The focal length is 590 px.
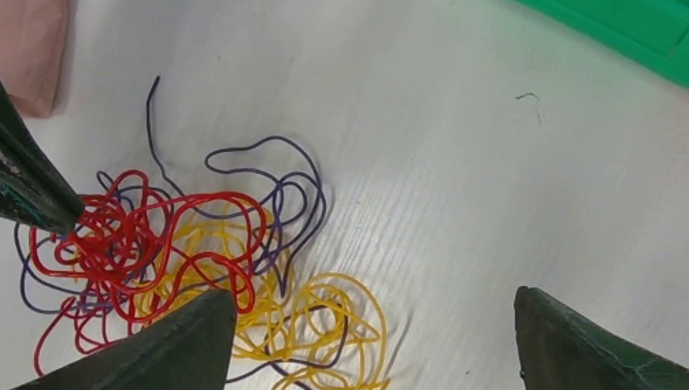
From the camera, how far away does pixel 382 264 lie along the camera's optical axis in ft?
0.98

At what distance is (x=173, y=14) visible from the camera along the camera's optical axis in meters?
0.35

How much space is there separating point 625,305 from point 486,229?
0.07 m

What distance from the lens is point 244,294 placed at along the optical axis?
12.41 inches

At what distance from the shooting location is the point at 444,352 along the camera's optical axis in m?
0.28

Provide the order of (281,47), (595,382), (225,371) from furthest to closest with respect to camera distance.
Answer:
(281,47)
(225,371)
(595,382)

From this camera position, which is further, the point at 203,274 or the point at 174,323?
the point at 203,274

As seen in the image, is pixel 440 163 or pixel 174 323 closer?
pixel 174 323

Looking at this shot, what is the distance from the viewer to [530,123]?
11.21 inches

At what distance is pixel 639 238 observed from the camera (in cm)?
26.4

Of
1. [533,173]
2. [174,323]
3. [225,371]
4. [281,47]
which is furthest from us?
[281,47]

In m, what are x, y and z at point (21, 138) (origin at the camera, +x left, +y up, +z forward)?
(0.117, 0.020, 0.223)

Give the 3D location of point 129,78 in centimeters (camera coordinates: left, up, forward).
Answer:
(12.4, 6.7, 35.4)

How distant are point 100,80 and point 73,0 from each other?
54 millimetres

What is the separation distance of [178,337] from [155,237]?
21.4cm

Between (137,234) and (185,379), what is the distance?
0.21 meters

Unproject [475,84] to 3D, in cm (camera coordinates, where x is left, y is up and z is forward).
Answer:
(-6.6, 5.5, 29.5)

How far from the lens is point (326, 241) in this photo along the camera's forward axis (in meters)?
0.31

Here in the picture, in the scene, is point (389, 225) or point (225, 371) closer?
point (225, 371)

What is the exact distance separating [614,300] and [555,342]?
0.576ft

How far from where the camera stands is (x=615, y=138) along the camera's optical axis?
0.894ft

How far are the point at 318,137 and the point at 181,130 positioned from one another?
0.08m

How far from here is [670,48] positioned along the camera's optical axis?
0.776 feet
